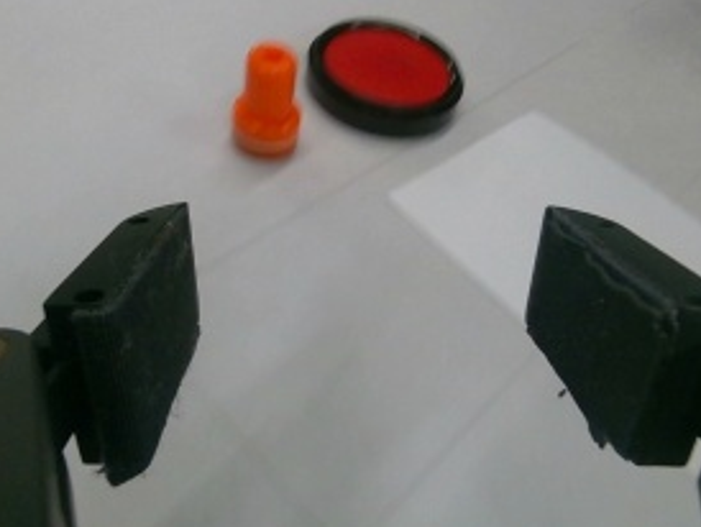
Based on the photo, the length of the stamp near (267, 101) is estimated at 4.0 centimetres.
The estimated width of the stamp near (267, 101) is 2.2 centimetres.
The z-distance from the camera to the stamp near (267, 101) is 19.5 centimetres.
